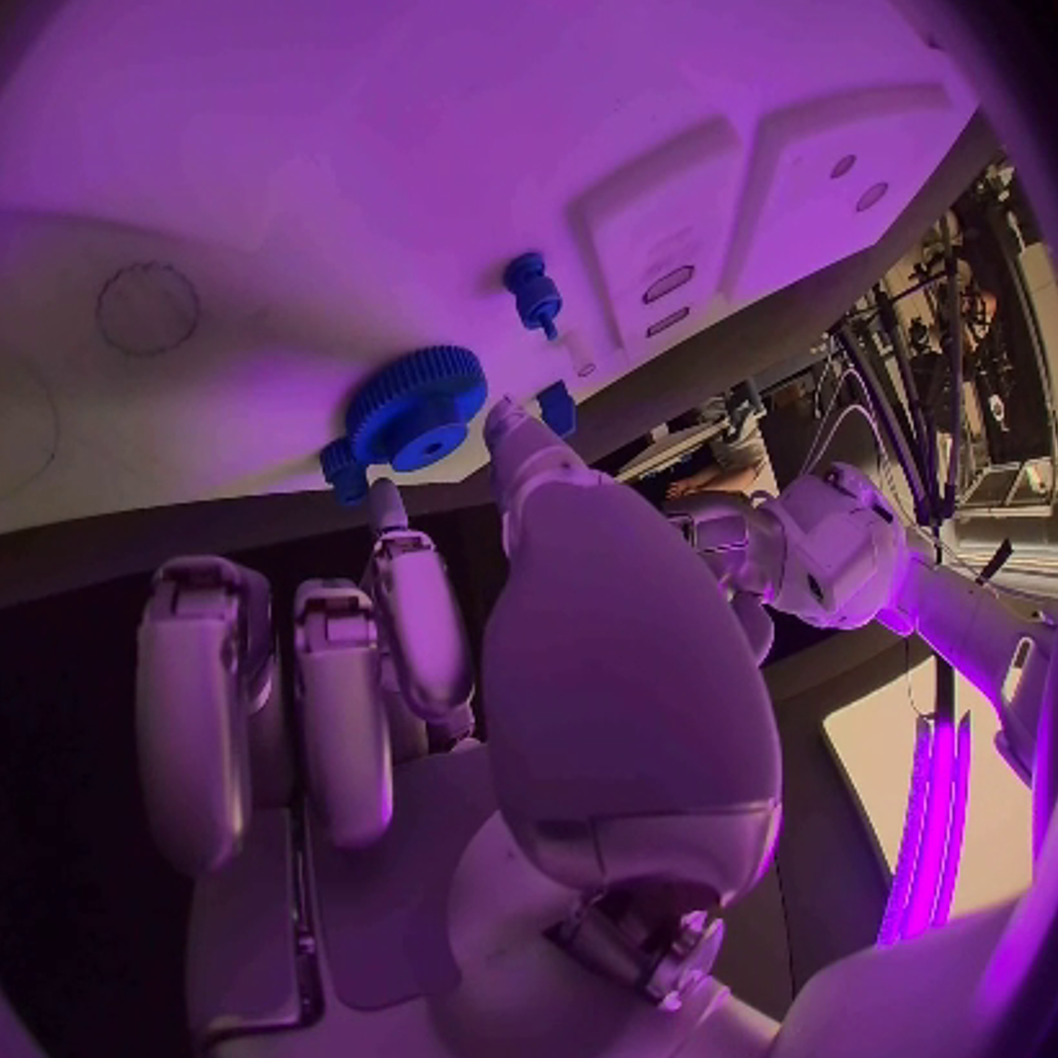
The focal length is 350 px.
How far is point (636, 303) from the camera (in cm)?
12.6
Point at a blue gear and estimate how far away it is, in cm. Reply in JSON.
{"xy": [419, 406], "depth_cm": 12.9}
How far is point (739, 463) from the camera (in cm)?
140.6
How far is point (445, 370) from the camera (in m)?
0.121
